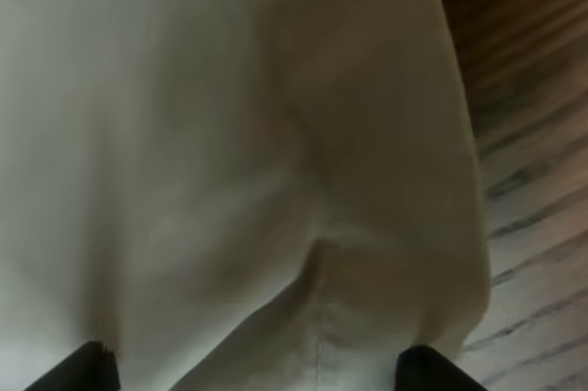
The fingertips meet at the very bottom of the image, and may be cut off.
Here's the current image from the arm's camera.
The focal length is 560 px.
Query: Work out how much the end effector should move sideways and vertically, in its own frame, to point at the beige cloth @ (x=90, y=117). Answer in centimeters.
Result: The in-plane displacement from the gripper axis to the beige cloth @ (x=90, y=117) amounts to 2.9 centimeters to the left and 3.8 centimeters up.
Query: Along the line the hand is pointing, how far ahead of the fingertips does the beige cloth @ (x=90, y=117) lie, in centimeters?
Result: 2.2 centimeters along the approach axis.
